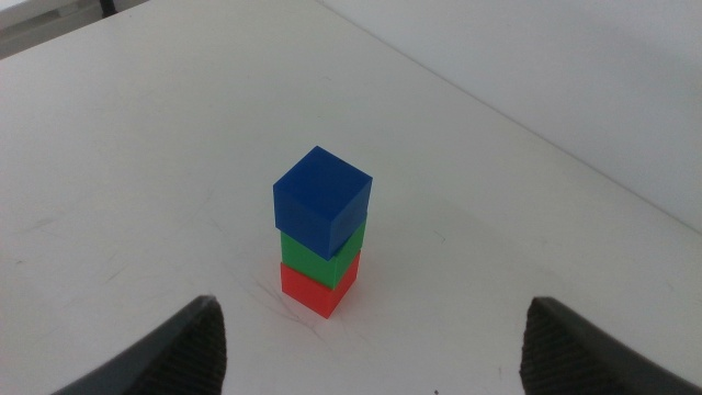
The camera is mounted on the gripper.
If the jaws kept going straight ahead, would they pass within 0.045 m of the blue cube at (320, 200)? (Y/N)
N

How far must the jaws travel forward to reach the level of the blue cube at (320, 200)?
~0.217 m

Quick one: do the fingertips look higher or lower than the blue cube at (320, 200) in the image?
lower

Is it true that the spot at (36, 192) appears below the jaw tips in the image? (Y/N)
N

